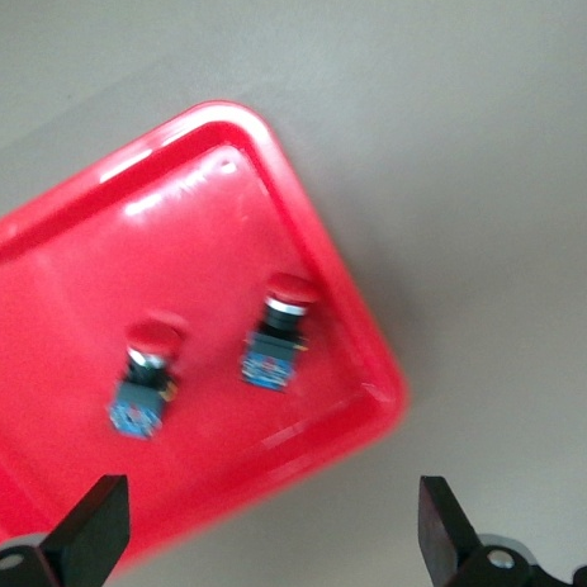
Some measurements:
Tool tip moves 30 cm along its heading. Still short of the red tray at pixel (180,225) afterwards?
No

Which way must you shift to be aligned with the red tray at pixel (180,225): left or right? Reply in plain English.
From the hand's current position, the red tray at pixel (180,225) is to the left.

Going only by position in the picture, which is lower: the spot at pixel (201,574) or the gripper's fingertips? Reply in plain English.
The spot at pixel (201,574) is lower in the picture.

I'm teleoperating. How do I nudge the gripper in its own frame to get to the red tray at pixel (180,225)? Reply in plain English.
Measured from the fingertips in the end effector's frame, the red tray at pixel (180,225) lies 8.0 cm left, 10.0 cm up and 19.7 cm forward.

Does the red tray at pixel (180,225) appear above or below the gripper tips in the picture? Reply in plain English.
The red tray at pixel (180,225) appears above the gripper tips in the picture.

